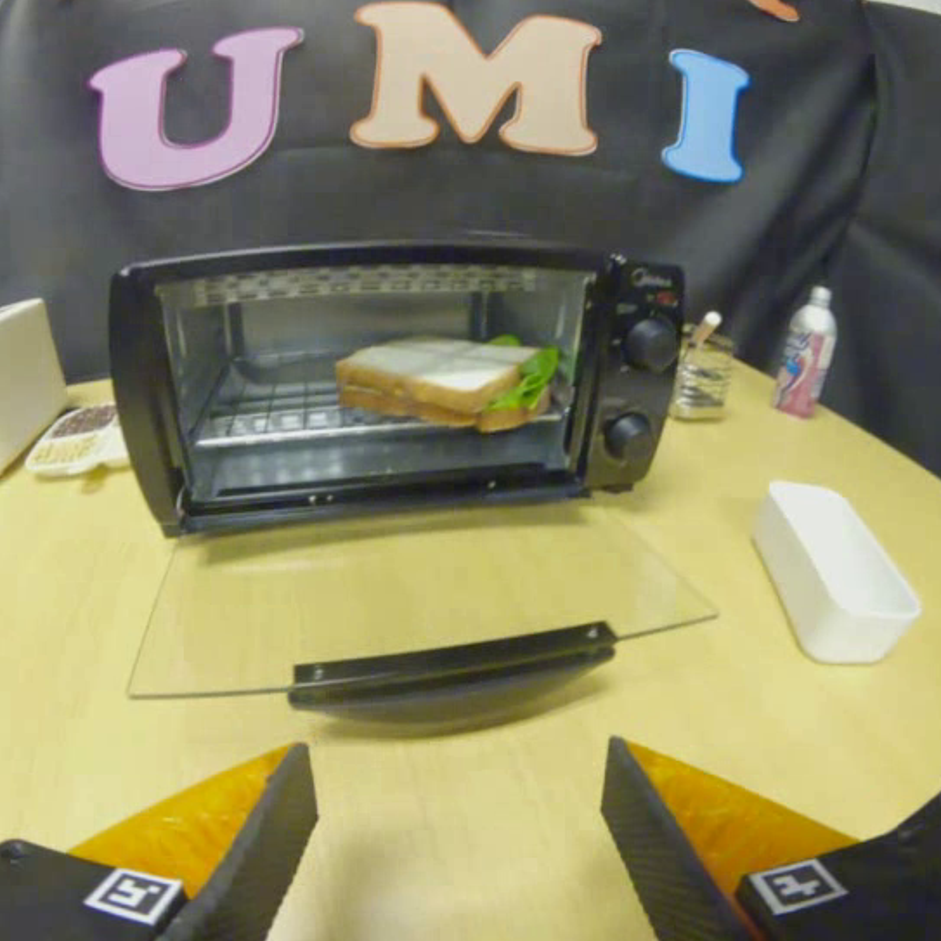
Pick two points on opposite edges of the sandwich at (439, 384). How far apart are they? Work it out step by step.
Physical size ≈ 14.3 cm
Edge pixels: (337, 384), (551, 384)
Size in the image = 551 - 337 = 214 px
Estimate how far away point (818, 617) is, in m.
0.27
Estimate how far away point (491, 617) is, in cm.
31.3
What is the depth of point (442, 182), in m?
0.63
